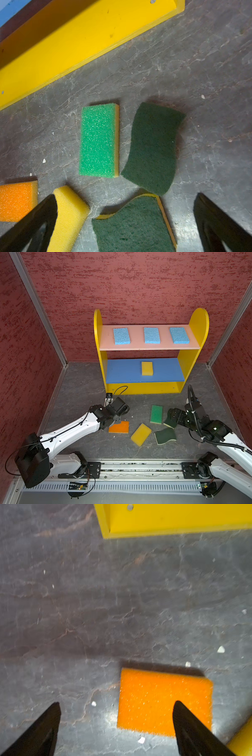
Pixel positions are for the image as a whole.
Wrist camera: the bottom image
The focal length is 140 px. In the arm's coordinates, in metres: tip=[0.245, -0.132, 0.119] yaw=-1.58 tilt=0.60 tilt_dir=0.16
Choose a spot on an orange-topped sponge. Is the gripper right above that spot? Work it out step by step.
Orange-topped sponge: at (165, 700)
Spot straight below the gripper: (122, 680)
Gap right in the image: about 0.052 m
Gap up in the image: about -0.023 m
Image right, in the arm's axes = (cos(yaw), sin(yaw)) = (cos(-1.58), sin(-1.58)) = (-0.009, -1.000)
Image up, in the arm's axes = (-sin(yaw), cos(yaw)) = (1.000, -0.009)
Move = gap right * image right + gap up * image up = 0.052 * (-0.009, -1.000) + (-0.023) * (1.000, -0.009) = (-0.023, -0.052) m
New position = tip + move = (0.245, -0.132) + (-0.023, -0.052) = (0.222, -0.184) m
Distance to move = sqrt((-0.023)^2 + (-0.052)^2) = 0.057 m
Lined up (within 0.02 m)? 0.057 >= 0.02, so no
